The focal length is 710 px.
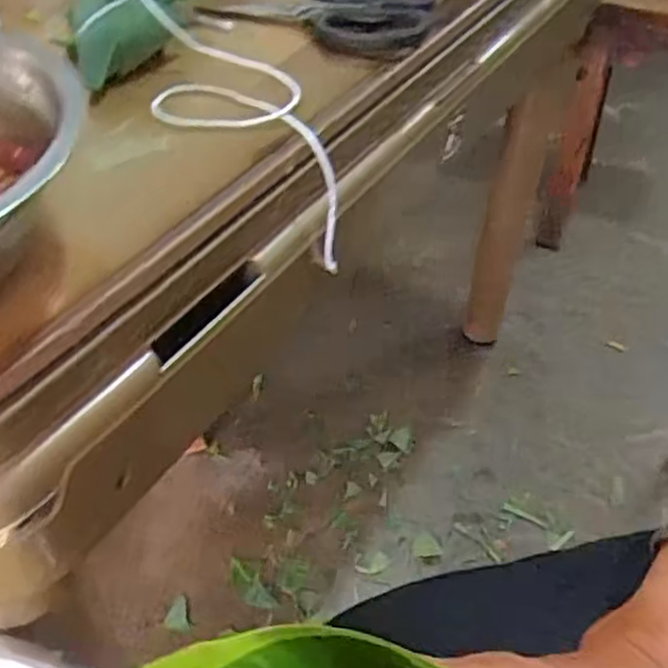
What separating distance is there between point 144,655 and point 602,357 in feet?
3.104

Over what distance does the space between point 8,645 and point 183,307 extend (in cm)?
20.6

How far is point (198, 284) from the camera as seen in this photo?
38.6 centimetres

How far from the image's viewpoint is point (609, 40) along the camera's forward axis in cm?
130.2

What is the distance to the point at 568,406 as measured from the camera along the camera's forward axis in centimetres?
127.6

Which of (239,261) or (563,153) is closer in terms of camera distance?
(239,261)

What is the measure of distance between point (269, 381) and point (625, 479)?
634 millimetres

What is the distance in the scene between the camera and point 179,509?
1.028 meters

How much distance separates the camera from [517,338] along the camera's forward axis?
1.327m

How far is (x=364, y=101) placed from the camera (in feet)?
1.540

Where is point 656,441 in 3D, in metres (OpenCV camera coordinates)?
(0.551, 0.183, 1.244)

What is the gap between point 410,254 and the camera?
1.441m

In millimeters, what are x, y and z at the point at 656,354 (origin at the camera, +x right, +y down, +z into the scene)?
(618, 39, 1386)

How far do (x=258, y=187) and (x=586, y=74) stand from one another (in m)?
1.137

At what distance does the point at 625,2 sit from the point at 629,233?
608 millimetres

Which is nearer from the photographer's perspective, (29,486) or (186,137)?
(29,486)

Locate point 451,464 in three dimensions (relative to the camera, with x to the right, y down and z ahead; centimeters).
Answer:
(19.1, 21.2, 117.5)

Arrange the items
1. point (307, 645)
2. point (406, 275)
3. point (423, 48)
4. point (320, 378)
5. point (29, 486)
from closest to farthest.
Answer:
point (307, 645)
point (29, 486)
point (423, 48)
point (320, 378)
point (406, 275)

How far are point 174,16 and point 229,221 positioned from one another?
0.170 meters

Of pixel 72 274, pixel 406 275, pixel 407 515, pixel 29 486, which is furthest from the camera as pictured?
pixel 406 275

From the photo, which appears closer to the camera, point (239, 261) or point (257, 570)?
point (239, 261)

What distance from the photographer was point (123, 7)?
43.2 cm

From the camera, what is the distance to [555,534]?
1094mm
